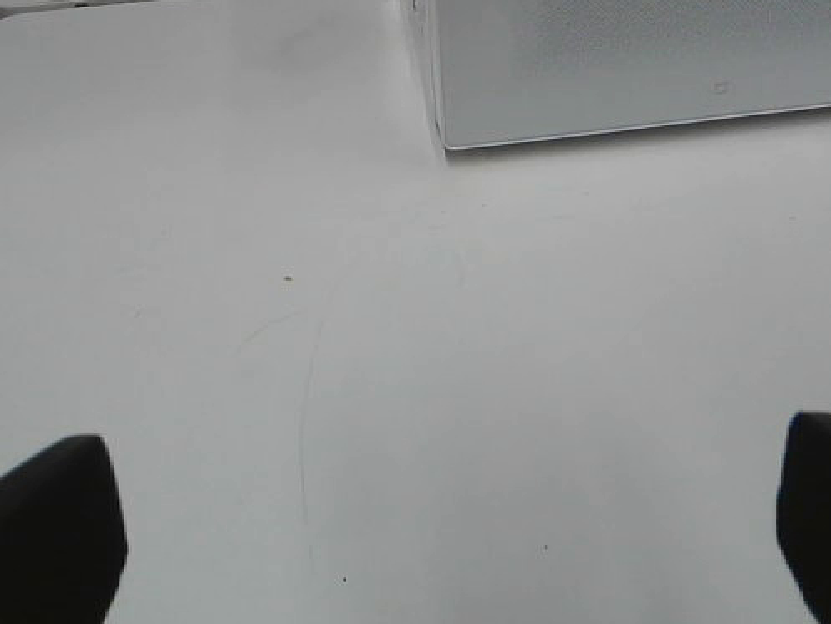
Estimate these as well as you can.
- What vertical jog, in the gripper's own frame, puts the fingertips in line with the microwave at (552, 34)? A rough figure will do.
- 45 millimeters up
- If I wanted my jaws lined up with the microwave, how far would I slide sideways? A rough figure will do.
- 60 millimeters to the right
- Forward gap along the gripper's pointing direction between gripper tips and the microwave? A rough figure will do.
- approximately 368 millimeters
